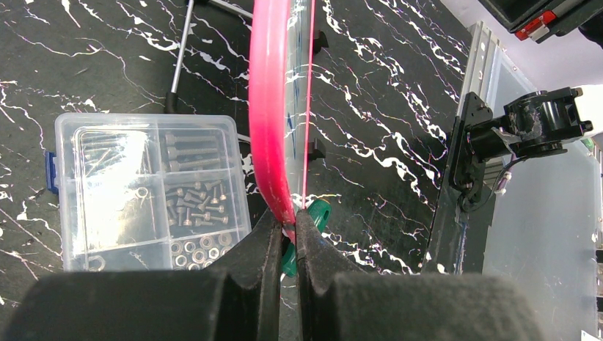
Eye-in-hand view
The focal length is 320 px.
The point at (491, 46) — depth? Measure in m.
0.671 metres
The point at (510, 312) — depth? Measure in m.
0.031 metres
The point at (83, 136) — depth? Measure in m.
0.217 metres
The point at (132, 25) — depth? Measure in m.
0.298 metres
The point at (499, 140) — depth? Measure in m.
0.493 metres
